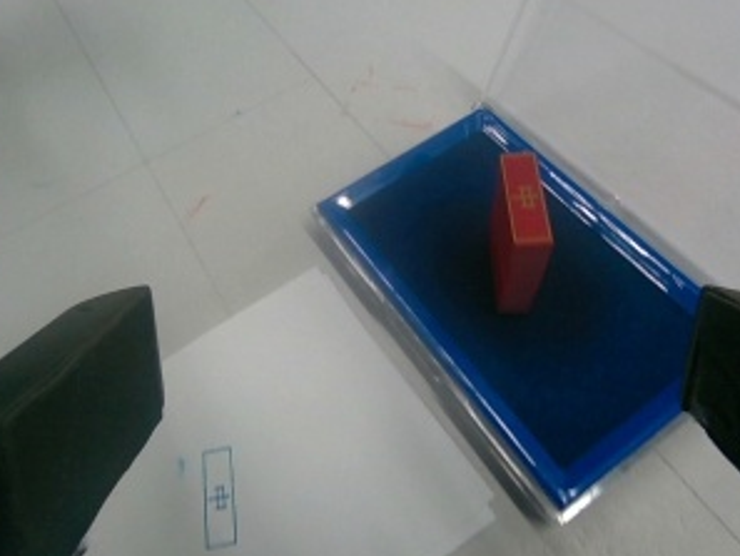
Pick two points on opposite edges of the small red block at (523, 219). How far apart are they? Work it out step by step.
Physical span ~ 5.1 cm
Opposite edges: (523, 153), (523, 312)
Apparent span = 312 - 153 = 159 px
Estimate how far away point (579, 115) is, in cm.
23.9
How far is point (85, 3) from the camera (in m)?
0.324
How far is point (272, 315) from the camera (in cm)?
20.5
